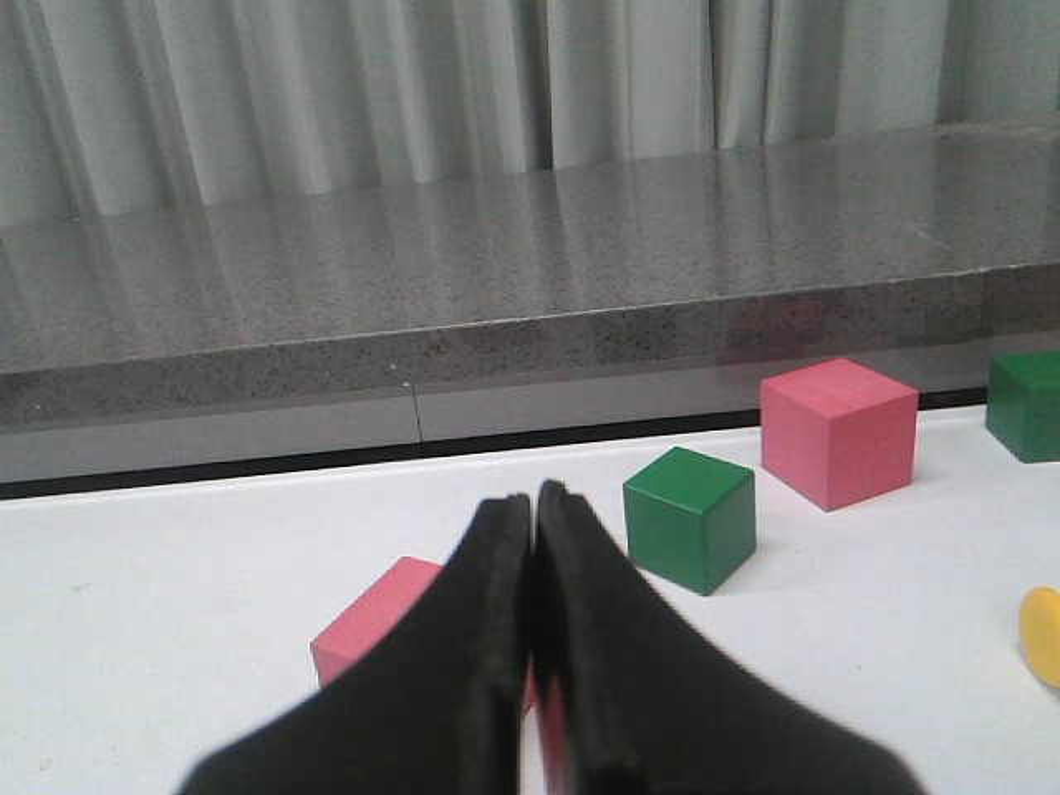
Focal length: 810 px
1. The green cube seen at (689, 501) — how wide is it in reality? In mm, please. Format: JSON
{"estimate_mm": 72}
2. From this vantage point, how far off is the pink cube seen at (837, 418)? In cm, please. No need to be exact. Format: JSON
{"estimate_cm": 44}
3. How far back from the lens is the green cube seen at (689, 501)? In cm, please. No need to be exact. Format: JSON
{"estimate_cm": 40}
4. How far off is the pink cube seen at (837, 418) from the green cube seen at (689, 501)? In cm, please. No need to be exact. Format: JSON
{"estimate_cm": 10}
